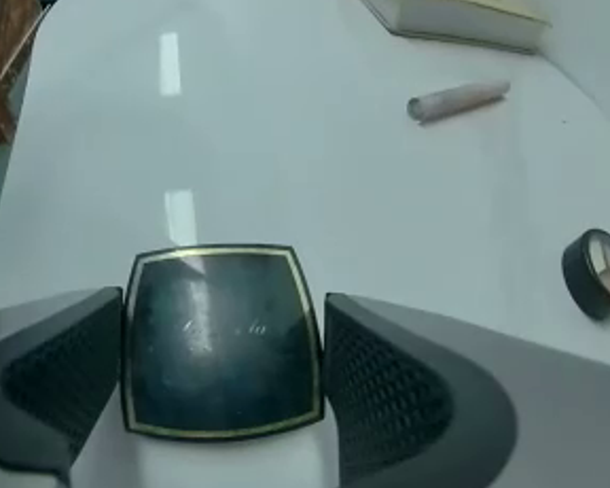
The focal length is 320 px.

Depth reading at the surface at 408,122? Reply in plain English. The camera is separated from the surface at 408,122 by 21.4 cm.
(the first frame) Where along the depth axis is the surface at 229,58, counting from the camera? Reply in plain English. The camera sees the surface at 229,58 at a depth of 21.2 cm.
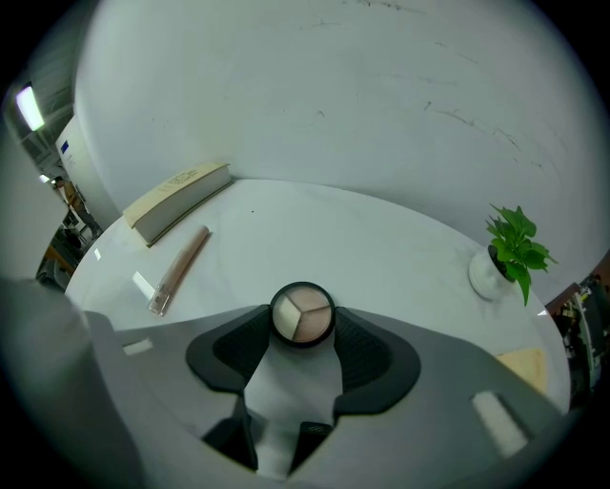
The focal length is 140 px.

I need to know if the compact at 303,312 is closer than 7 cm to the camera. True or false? false
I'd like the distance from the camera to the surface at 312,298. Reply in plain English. In this image, the depth of the surface at 312,298 is roughly 10.3 cm.
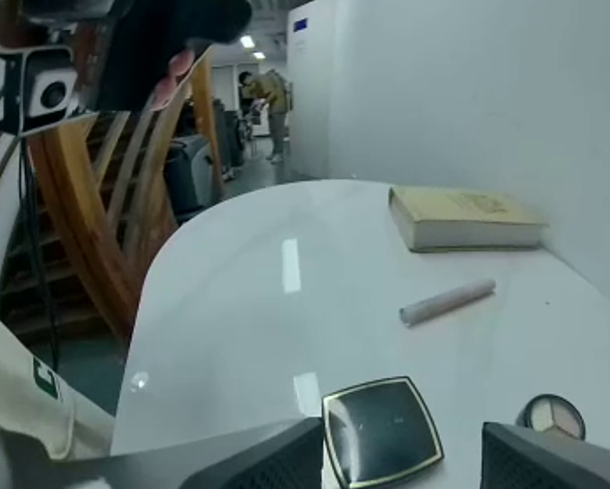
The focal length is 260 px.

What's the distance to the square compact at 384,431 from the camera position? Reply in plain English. Relative to the camera, the square compact at 384,431 sits at a depth of 12.8 cm.
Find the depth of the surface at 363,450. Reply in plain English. The surface at 363,450 is at a depth of 12.1 cm.
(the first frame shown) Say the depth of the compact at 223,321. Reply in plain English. The z-distance from the camera to the compact at 223,321 is 10.4 cm.
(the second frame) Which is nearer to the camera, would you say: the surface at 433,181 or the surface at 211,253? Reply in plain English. Of the surface at 433,181 and the surface at 211,253, the lower depth value goes to the surface at 211,253.
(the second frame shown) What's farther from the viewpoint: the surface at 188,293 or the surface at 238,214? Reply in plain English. Of the surface at 188,293 and the surface at 238,214, the more remote from the camera is the surface at 238,214.
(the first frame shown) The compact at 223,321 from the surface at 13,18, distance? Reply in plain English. Going straight from the compact at 223,321 to the surface at 13,18 covers 196.9 cm.
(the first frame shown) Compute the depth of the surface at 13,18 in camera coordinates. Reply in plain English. From the look of it, the surface at 13,18 is 90.7 cm from the camera.
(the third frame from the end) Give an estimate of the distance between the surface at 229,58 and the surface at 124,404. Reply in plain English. The vector from the surface at 229,58 to the surface at 124,404 has a length of 22.9 cm.
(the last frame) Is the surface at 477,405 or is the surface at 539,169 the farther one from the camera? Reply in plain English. Comparing how far the surface at 477,405 and the surface at 539,169 are from the camera, the farther is the surface at 539,169.
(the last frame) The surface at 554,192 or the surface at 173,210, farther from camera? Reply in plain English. Comparing the surface at 173,210 and the surface at 554,192, the more distant object is the surface at 173,210.
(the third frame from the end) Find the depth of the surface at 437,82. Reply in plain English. From the look of it, the surface at 437,82 is 25.0 cm from the camera.
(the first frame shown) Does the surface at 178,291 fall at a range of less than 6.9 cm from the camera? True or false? false
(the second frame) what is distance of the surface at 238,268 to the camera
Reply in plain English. The surface at 238,268 sits 14.4 cm from the camera.
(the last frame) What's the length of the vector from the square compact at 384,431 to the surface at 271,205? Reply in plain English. The vector from the square compact at 384,431 to the surface at 271,205 has a length of 45.5 cm.
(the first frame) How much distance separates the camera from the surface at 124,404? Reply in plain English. The photo places the surface at 124,404 at a depth of 9.7 cm.
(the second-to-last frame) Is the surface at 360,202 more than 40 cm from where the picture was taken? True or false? false
